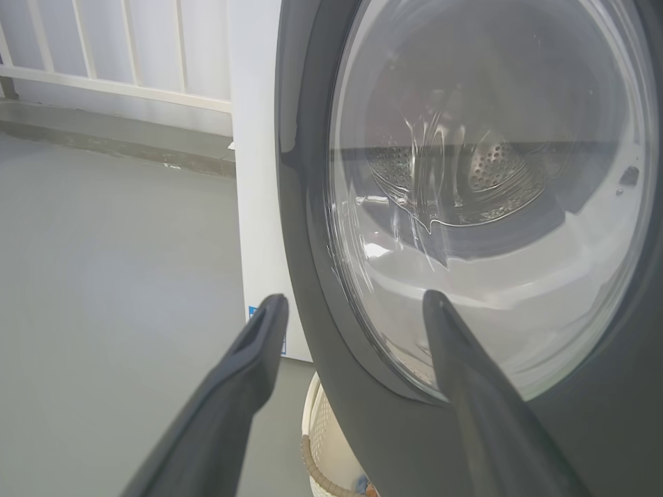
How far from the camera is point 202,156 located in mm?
1225

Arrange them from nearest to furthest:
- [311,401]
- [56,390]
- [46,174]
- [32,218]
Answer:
1. [311,401]
2. [56,390]
3. [32,218]
4. [46,174]

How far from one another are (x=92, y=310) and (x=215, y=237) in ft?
1.08

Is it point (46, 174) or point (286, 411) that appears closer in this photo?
point (286, 411)

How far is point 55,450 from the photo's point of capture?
49.2 cm

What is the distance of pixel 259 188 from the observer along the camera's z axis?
0.46m

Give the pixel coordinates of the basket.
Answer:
[323,443]

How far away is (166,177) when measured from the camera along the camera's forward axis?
1217mm

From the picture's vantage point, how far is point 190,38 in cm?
110.0

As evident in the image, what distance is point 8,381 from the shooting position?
1.859 feet

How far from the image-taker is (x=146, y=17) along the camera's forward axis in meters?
1.08

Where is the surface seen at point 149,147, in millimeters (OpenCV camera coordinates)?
(-627, -346, 1232)

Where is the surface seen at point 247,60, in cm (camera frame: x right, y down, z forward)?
(-9.1, -20.3, 37.7)

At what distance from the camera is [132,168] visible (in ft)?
4.11

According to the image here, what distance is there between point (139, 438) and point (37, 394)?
0.19m

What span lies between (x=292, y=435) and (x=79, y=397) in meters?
0.34

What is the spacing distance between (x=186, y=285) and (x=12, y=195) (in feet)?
2.17

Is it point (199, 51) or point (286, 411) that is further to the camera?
point (199, 51)
